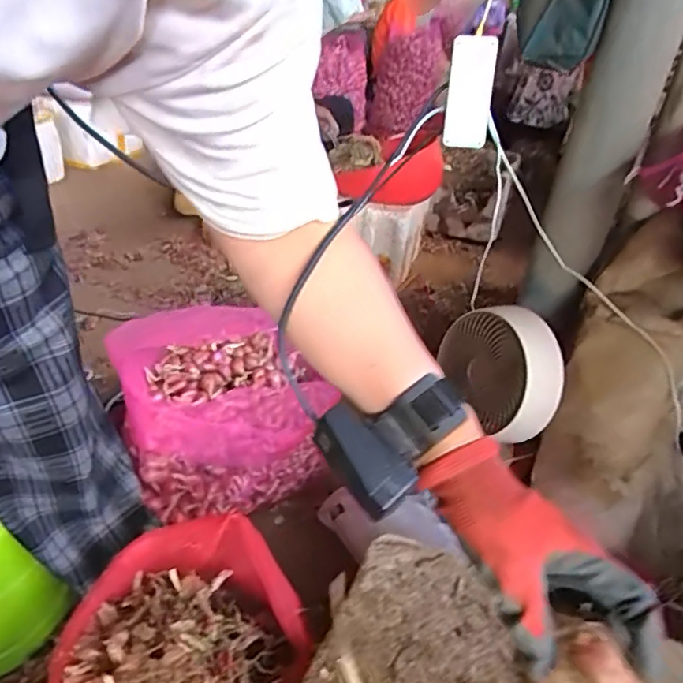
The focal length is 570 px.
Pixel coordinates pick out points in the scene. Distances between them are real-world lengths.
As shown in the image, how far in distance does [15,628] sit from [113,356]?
431 millimetres

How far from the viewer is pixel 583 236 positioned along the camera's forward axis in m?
1.198

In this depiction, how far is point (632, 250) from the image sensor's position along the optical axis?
3.992ft

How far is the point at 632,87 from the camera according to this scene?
1037 millimetres

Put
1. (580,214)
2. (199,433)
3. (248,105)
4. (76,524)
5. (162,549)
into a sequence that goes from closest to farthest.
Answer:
(248,105), (162,549), (76,524), (199,433), (580,214)

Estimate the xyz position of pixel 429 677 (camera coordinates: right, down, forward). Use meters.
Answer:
(0.091, 0.349, 0.594)

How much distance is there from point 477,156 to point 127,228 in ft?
4.973

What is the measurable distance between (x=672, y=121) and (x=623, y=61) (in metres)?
0.169

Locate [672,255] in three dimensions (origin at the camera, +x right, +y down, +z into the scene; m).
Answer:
(0.654, -0.169, 1.133)

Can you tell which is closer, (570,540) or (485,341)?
(570,540)

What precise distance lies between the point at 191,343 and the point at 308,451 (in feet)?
1.076

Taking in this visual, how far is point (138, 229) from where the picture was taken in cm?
240.8

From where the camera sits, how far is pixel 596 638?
1.010 feet

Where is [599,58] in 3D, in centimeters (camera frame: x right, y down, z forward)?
(47.4, -52.0, 105.5)

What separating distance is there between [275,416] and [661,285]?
0.801m

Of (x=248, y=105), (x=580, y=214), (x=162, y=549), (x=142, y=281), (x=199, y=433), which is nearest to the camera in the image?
(x=248, y=105)

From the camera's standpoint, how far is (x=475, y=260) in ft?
8.037

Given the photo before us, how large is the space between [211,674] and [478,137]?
0.961 meters

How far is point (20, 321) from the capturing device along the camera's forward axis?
0.597 metres

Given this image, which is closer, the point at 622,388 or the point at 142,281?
the point at 622,388

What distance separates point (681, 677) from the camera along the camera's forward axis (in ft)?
2.130

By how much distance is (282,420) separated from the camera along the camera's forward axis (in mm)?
1082

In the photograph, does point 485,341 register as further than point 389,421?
Yes
